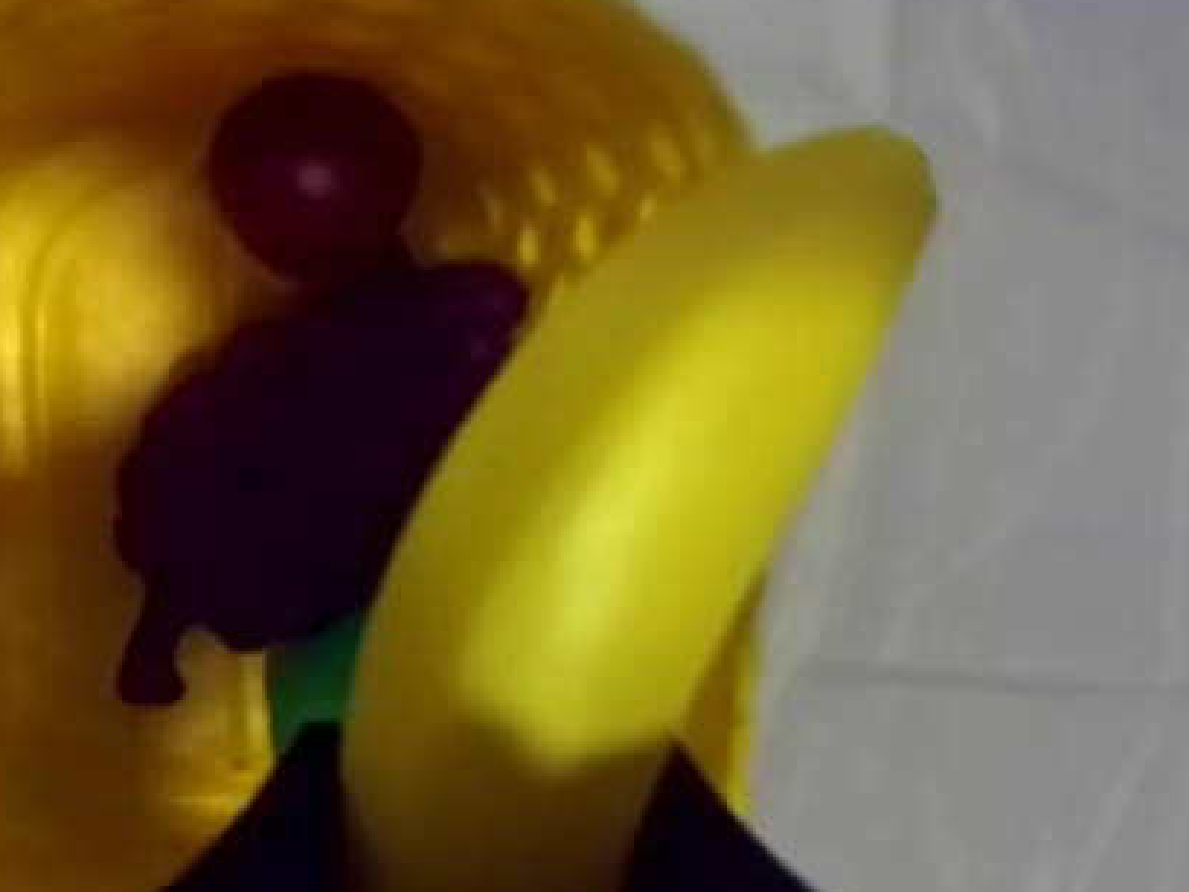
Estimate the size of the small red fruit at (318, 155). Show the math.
True size: about 4.6 cm
Edge pixels: (264, 265), (357, 80)
Apparent size = sqrt((357 - 264)^2 + (265 - 80)^2) = 207 px
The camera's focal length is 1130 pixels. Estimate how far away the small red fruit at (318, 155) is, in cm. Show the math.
Distance from the camera = focal length * true size / apparent size = 1130 * 4.6 / 207 = 25.1 cm
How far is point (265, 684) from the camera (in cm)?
27.0
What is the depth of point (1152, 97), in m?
0.353
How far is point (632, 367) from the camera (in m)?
0.090
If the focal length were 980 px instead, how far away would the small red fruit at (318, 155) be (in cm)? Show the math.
Distance from the camera = focal length * true size / apparent size = 980 * 4.6 / 207 = 21.8 cm
